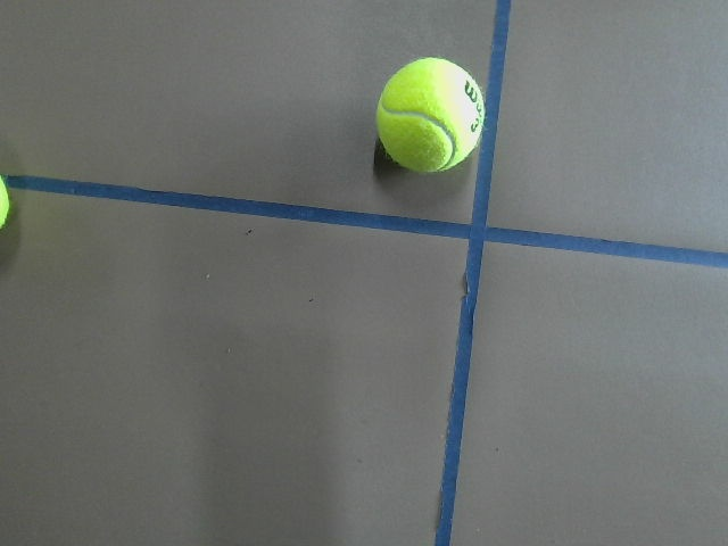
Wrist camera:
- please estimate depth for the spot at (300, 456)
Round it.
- 36 cm
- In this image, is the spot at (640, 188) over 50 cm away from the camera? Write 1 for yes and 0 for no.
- 0
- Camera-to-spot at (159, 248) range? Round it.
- 37 cm
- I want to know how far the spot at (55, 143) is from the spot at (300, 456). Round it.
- 28 cm
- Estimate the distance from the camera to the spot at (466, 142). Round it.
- 32 cm
